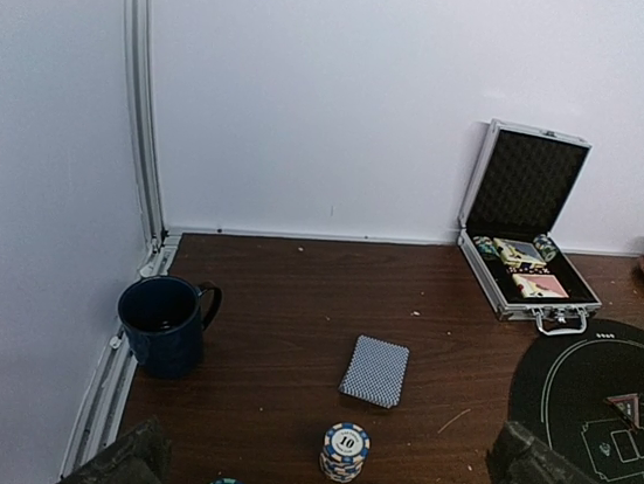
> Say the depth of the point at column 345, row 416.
About 39.3 centimeters
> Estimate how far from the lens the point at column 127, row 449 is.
About 7.7 centimeters
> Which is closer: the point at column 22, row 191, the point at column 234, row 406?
The point at column 22, row 191
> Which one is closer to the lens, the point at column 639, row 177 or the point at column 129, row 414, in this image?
The point at column 129, row 414
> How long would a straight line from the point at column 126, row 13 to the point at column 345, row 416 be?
About 59.2 centimeters
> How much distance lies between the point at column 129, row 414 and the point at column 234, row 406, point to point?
About 11.7 centimeters
